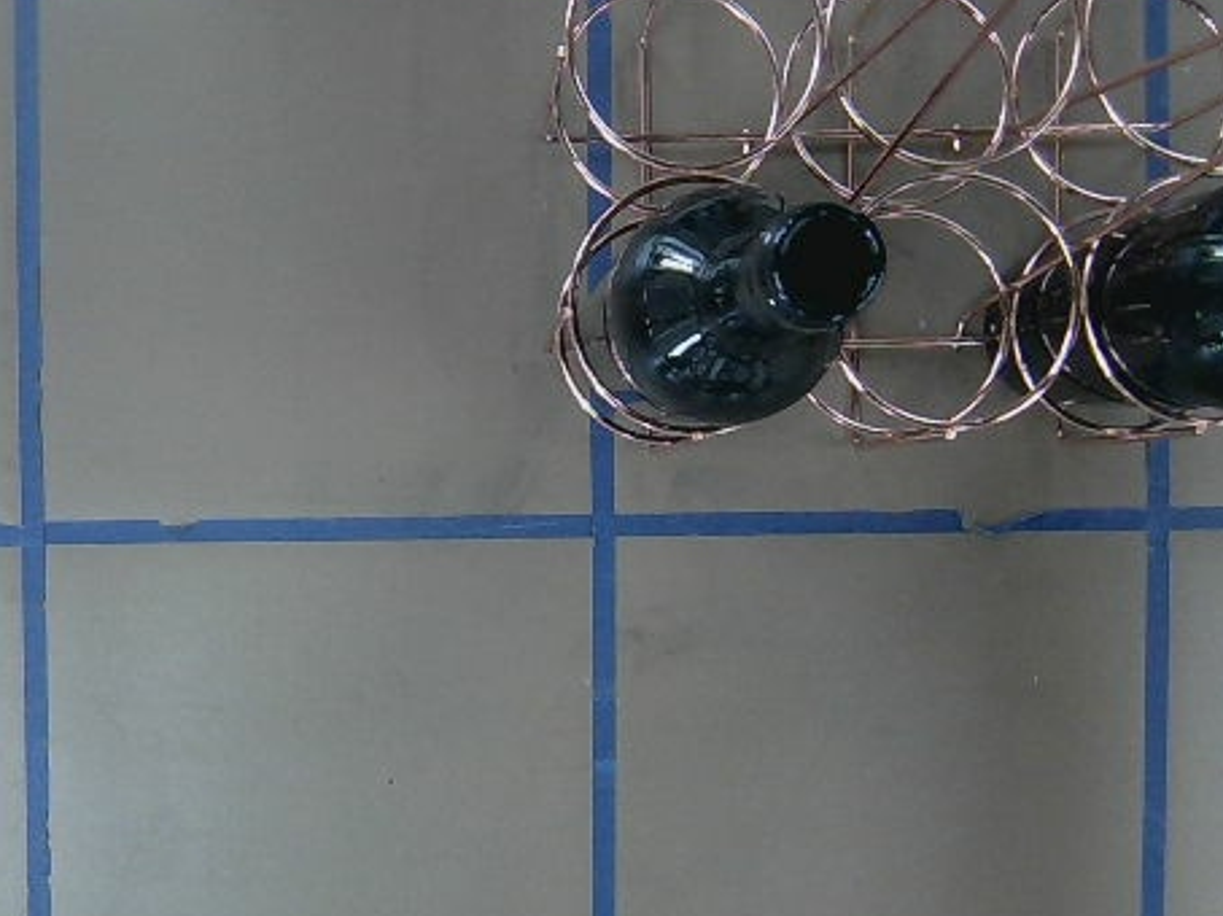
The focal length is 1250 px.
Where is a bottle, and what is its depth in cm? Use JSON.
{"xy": [744, 278], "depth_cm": 30.4}
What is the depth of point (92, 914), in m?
0.54
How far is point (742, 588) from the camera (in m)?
0.54
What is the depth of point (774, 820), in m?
0.54
